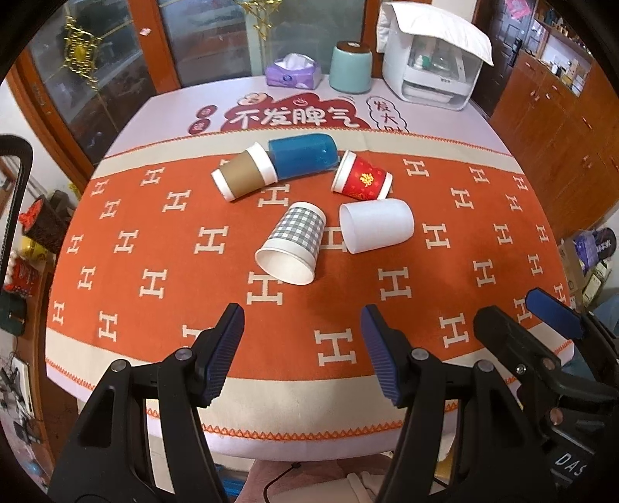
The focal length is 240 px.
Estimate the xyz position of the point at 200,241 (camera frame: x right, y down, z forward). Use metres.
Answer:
(-0.161, -0.004, 0.348)

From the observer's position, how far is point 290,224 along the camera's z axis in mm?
287

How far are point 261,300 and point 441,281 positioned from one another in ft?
0.873

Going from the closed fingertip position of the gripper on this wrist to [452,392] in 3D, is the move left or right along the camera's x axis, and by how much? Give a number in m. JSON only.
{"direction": "right", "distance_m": 0.057}

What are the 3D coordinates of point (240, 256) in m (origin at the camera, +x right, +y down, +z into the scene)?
(-0.092, 0.018, 0.337)

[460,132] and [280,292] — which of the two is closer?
[280,292]

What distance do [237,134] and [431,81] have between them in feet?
1.735

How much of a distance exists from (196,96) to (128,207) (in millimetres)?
428

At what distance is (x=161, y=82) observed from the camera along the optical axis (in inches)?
22.73

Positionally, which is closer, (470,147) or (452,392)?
(452,392)

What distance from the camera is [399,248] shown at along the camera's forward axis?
1.123 feet

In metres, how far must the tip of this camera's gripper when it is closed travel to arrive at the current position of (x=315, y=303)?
0.182

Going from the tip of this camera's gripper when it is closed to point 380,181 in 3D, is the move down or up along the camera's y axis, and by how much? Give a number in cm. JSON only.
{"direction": "up", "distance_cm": 12.8}

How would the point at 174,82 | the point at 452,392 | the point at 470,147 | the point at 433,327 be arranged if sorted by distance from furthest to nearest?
the point at 174,82 → the point at 470,147 → the point at 433,327 → the point at 452,392

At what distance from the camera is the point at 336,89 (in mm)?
562

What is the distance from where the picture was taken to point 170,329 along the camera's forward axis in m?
0.285

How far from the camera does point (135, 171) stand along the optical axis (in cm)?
42.8

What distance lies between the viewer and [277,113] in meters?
0.504

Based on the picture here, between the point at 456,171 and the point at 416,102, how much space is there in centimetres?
29.0

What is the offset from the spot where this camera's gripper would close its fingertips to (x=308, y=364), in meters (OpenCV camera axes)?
(0.006, 0.115, 0.140)

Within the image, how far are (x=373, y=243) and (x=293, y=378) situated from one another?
20.3 cm

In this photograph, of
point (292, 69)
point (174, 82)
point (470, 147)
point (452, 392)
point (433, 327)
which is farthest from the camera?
point (174, 82)

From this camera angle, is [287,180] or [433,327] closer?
[433,327]

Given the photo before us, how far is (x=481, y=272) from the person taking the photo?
32.1 centimetres

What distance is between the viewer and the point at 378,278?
12.66 inches

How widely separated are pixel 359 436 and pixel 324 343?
141 millimetres

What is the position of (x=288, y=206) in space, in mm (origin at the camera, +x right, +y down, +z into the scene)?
(-25, -60, 376)
